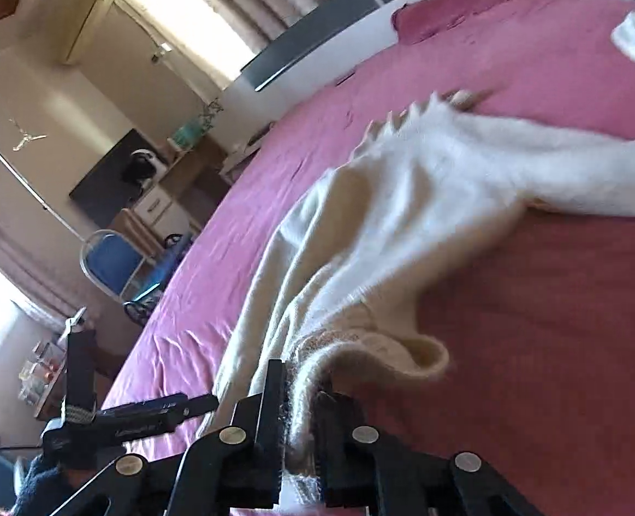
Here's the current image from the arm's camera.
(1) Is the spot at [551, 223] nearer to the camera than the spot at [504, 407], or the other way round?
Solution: The spot at [504, 407].
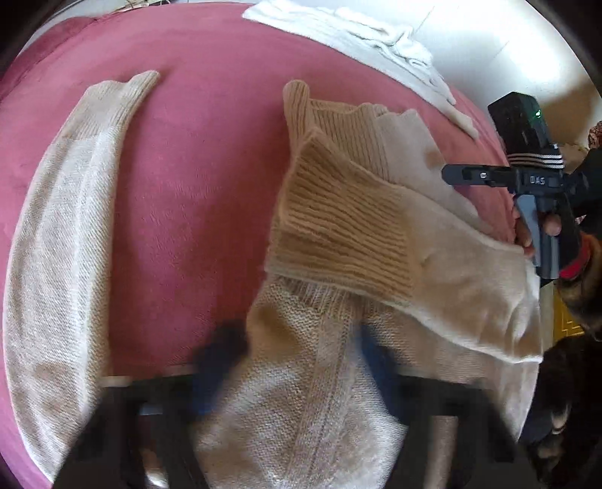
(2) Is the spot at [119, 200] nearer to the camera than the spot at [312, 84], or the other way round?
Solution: The spot at [119, 200].
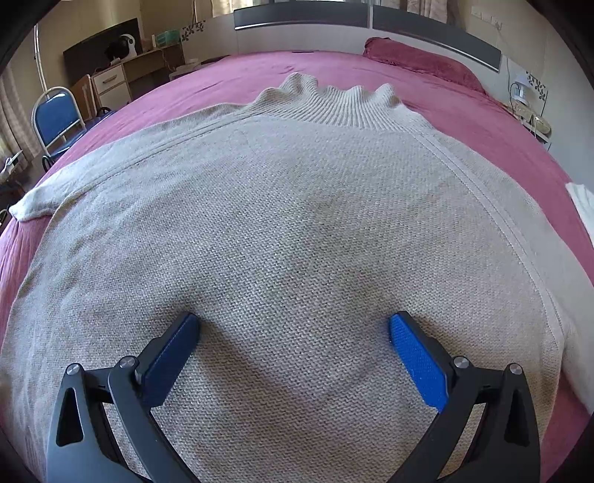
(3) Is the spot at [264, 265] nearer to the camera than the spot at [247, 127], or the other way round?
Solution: The spot at [264, 265].
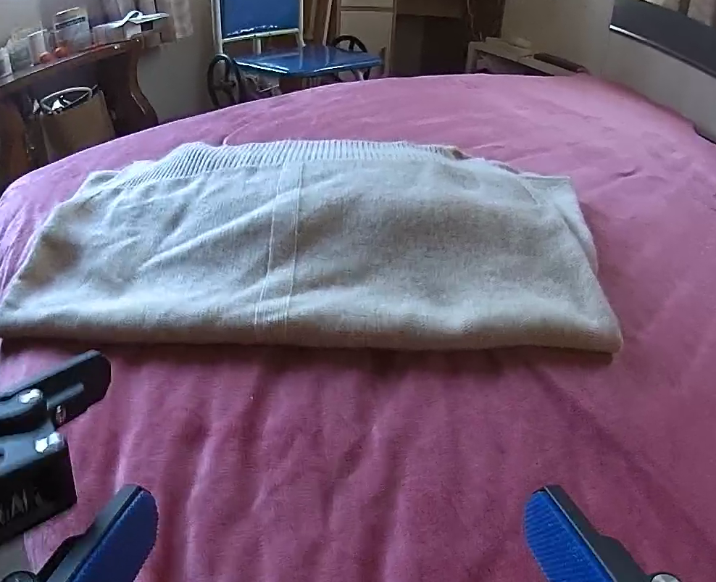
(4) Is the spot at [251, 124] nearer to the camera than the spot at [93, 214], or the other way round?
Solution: The spot at [93, 214].
